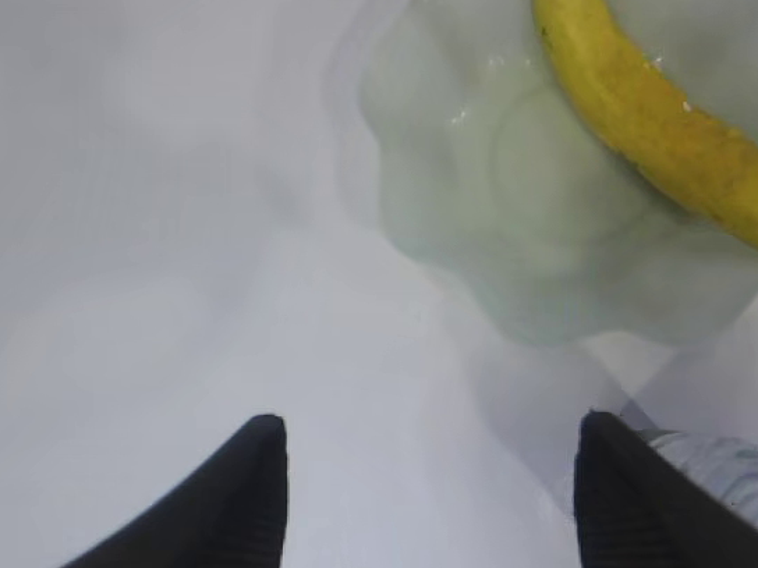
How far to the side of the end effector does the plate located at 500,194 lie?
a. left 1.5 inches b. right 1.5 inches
b. right 1.5 inches
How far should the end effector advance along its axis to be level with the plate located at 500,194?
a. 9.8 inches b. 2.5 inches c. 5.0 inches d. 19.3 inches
a. 9.8 inches
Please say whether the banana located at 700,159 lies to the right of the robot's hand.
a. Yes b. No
a. Yes
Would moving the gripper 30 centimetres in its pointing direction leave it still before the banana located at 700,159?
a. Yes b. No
b. No
